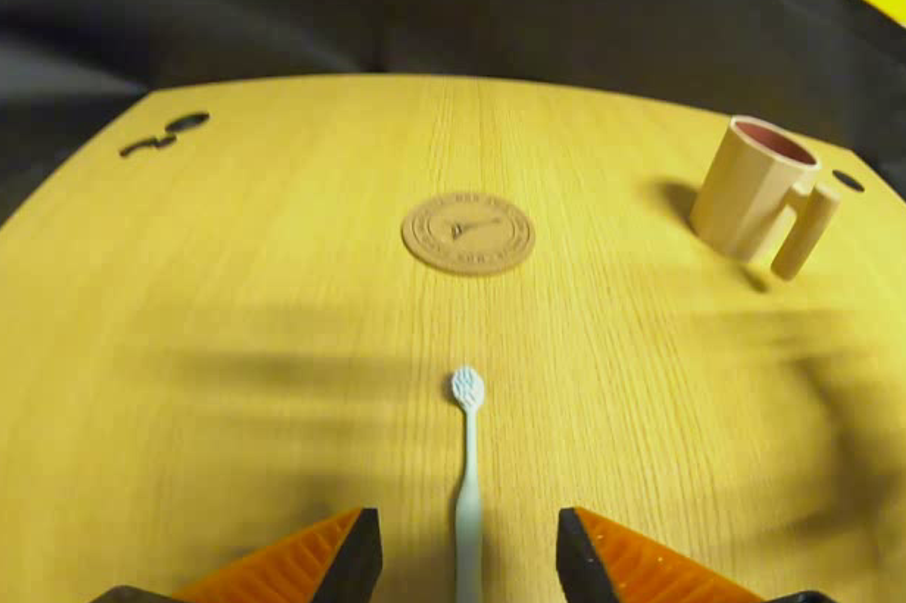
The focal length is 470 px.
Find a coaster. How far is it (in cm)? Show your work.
Pixel: (466, 233)
Edge pixels: (400, 233), (534, 233)
Size in pixels = 534 - 400 = 134 px
True size ≈ 8.9 cm
Depth = focal length · true size / size in pixels = 470 · 8.9 / 134 = 31.2 cm
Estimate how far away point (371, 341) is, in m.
0.241
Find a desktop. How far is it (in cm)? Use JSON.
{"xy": [155, 387], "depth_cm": 20.3}
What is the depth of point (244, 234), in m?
0.288
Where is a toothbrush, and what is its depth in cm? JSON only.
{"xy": [468, 534], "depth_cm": 17.3}
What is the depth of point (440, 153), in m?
0.380
